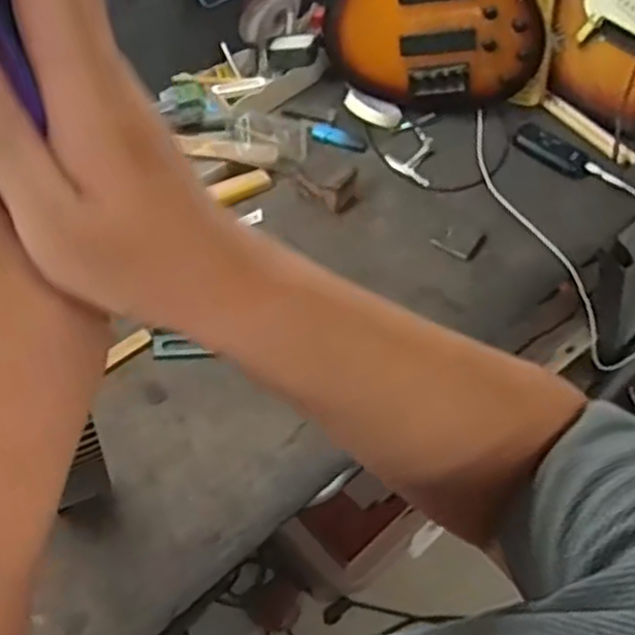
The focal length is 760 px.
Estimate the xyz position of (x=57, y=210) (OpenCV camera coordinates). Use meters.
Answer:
(-0.089, -0.037, 0.252)

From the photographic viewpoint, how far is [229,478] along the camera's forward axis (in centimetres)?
90.9

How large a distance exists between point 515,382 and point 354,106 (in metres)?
0.85

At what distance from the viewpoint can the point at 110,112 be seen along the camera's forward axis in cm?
24.9

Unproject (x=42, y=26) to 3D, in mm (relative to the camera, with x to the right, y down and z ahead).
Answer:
(-88, -94, 229)

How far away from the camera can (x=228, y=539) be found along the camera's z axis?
0.88 meters

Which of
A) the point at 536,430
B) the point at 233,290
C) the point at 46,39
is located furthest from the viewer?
the point at 536,430

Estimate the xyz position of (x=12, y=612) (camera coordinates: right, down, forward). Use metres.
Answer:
(-0.126, 0.120, 0.318)

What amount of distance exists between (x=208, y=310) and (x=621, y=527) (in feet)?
0.62

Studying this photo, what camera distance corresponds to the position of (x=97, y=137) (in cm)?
24.6

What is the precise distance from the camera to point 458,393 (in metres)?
0.39

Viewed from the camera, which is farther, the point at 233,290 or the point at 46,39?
the point at 233,290

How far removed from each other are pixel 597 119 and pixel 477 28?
0.799ft

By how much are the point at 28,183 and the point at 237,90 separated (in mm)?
949

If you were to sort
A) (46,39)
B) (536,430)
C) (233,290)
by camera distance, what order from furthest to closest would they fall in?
(536,430) → (233,290) → (46,39)

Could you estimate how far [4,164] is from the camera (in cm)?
24.5

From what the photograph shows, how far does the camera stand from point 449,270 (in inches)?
42.91

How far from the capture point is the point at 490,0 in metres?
1.10

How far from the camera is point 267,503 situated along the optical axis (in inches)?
35.58

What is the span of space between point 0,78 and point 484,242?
3.036 feet

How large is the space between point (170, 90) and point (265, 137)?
0.554ft

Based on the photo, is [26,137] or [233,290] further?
[233,290]
